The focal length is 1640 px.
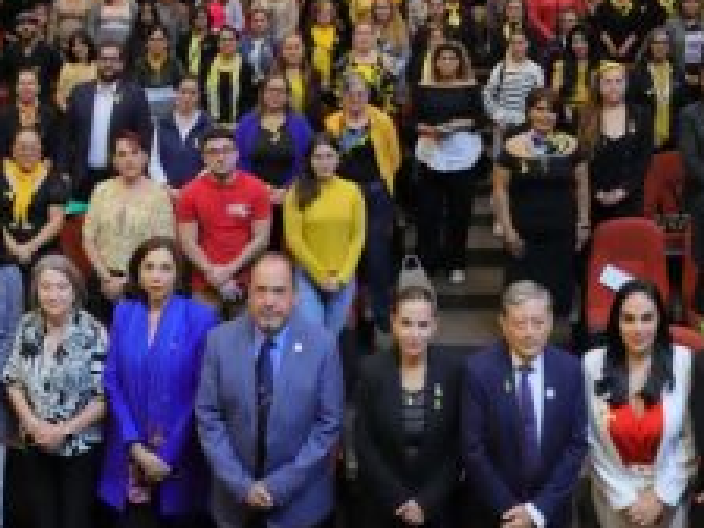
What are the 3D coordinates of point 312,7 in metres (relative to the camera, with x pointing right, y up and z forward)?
(-0.23, 1.56, 10.00)

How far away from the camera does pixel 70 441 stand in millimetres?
5645

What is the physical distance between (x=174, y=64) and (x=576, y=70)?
207 centimetres

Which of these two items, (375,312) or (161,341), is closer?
(161,341)

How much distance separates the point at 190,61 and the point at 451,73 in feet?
6.56

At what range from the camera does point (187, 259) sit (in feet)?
21.1

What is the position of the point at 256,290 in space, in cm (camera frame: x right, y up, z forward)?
(-29, -8, 505)

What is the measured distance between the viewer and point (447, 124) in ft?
25.2

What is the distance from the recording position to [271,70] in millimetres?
8245

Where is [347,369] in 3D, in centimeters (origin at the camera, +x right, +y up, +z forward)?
(-1, -40, 626)

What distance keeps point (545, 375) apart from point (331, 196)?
1.76 m

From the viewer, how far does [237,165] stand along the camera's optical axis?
701 cm

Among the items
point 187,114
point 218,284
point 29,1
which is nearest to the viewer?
point 218,284

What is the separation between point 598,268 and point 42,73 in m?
3.52

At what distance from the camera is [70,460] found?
5710mm

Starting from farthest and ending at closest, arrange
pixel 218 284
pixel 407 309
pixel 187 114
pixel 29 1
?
pixel 29 1
pixel 187 114
pixel 218 284
pixel 407 309

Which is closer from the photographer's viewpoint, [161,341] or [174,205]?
[161,341]

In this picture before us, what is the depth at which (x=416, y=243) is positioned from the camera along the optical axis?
7978 millimetres

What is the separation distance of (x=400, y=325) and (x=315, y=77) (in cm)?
389

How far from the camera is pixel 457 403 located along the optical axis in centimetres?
495

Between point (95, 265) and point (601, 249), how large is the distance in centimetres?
211

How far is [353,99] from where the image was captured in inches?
283

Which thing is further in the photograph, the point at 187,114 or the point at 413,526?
the point at 187,114
